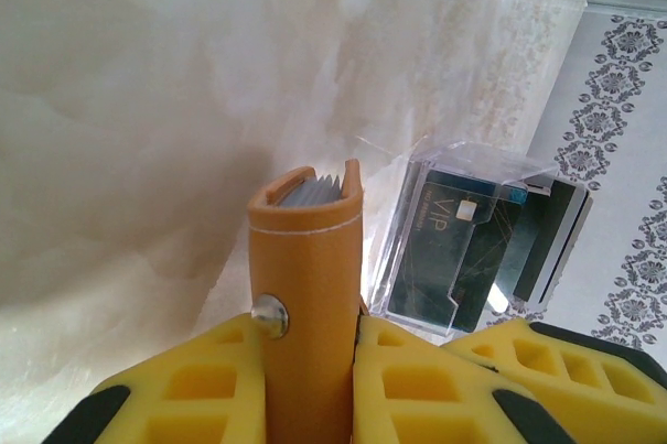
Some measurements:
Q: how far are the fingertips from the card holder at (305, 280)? 3.8 centimetres
